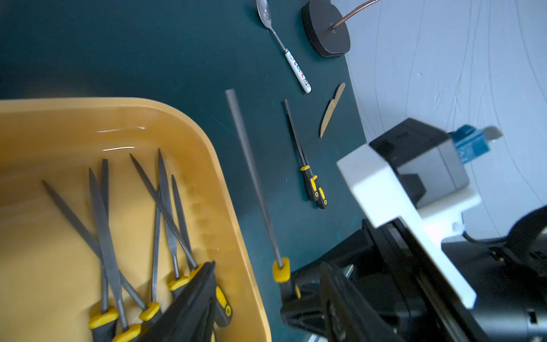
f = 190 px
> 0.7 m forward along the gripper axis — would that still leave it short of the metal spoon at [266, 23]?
No
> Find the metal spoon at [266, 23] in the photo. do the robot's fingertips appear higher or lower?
Lower
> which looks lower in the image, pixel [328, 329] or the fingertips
Pixel [328, 329]
